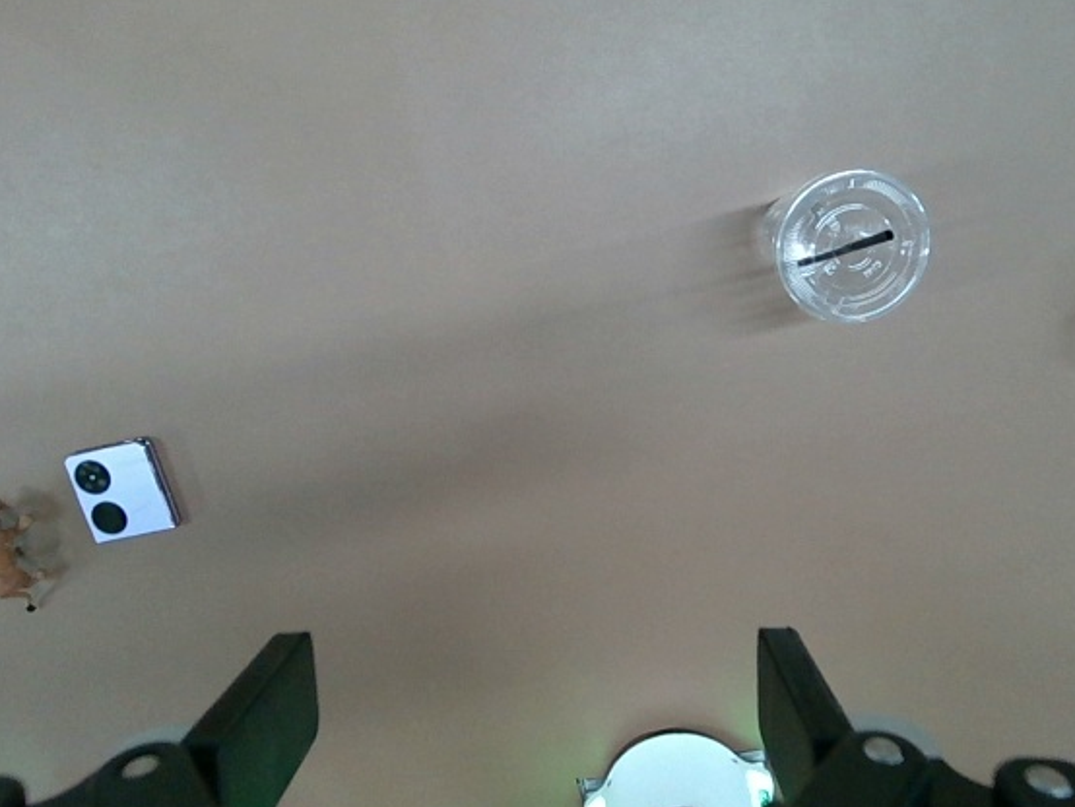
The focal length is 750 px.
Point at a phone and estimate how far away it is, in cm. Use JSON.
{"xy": [119, 478], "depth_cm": 64.9}
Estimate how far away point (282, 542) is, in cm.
68.6
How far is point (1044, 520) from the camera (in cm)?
67.1
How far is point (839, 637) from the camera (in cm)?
70.3
